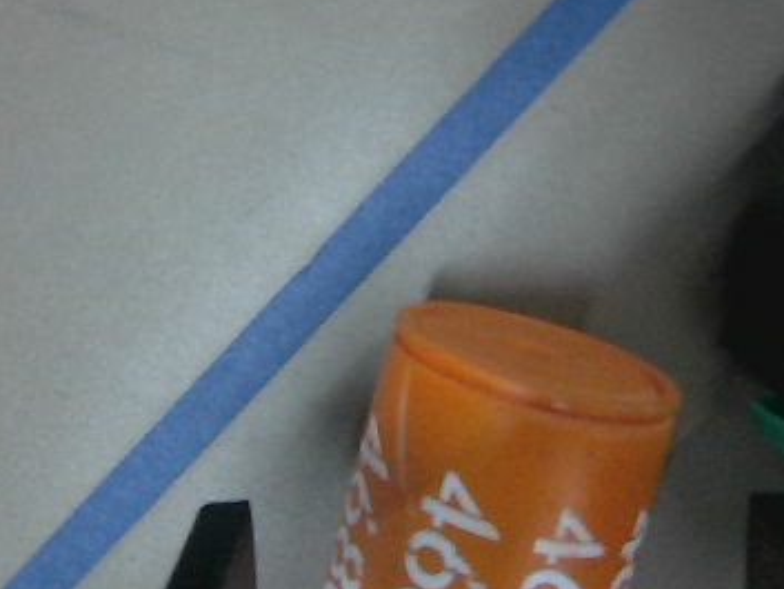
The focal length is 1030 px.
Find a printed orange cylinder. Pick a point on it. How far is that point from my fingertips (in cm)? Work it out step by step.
Where the fingertips would meet: at (494, 540), depth ≈ 16.0 cm
Printed orange cylinder: at (520, 434), depth ≈ 14.1 cm
Forward = object depth - fingertip depth = 14.1 - 16.0 = -1.9 cm
Right of the fingertips ≈ 0.2 cm
Down from the fingertips ≈ -2.1 cm
Distance = √(forward² + right² + down²) = √((-1.9)² + 0.2² + (-2.1)²) = 2.8 cm
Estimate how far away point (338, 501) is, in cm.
19.1
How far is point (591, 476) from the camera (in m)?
0.14
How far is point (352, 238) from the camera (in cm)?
18.8
